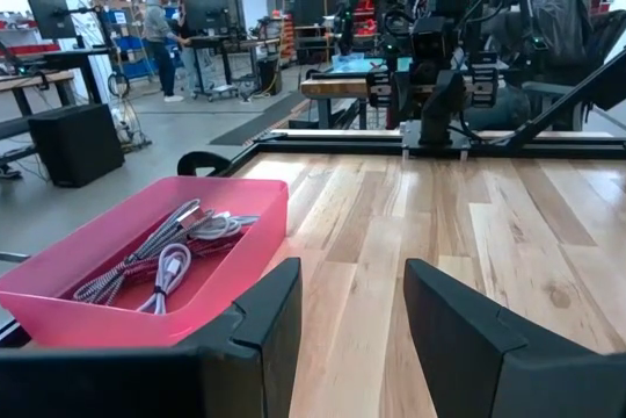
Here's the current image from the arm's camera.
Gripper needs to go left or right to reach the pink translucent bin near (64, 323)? Left.
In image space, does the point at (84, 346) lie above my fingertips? No.
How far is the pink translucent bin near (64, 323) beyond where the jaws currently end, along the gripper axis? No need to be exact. Approximately 15 cm.
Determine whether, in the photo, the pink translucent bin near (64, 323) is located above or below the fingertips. Below.
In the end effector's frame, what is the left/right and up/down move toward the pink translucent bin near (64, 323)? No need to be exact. 22 cm to the left and 13 cm down.
